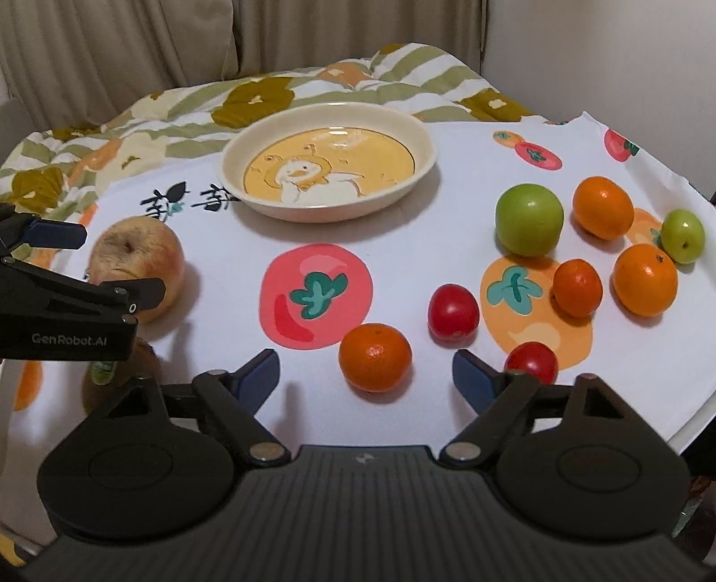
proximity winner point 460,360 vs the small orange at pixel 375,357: point 460,360
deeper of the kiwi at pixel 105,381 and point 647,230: point 647,230
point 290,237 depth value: 248 mm
